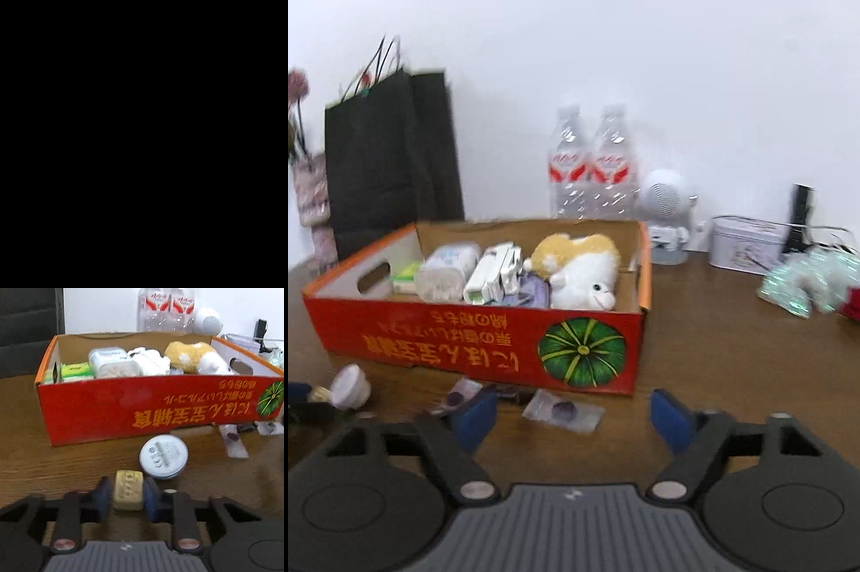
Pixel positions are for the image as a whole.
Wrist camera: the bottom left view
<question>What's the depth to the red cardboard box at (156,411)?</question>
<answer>21.1 centimeters</answer>
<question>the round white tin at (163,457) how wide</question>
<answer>4.1 centimeters</answer>
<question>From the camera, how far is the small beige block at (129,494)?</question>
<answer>14.7 centimeters</answer>
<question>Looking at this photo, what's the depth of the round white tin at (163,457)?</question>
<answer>17.5 centimeters</answer>
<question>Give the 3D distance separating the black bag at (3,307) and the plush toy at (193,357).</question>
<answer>36.2 centimeters</answer>
